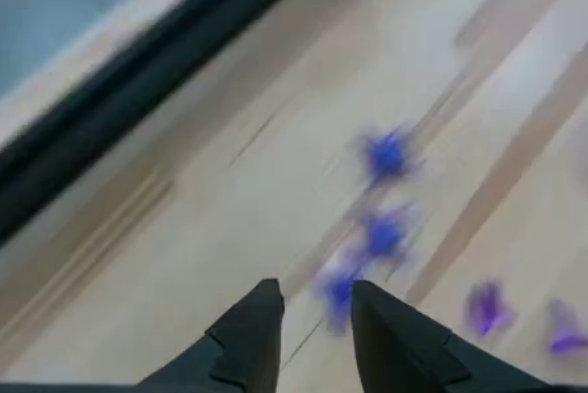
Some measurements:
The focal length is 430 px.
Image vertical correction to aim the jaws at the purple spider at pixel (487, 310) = down
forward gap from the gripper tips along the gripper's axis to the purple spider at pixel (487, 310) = 7.1 centimeters
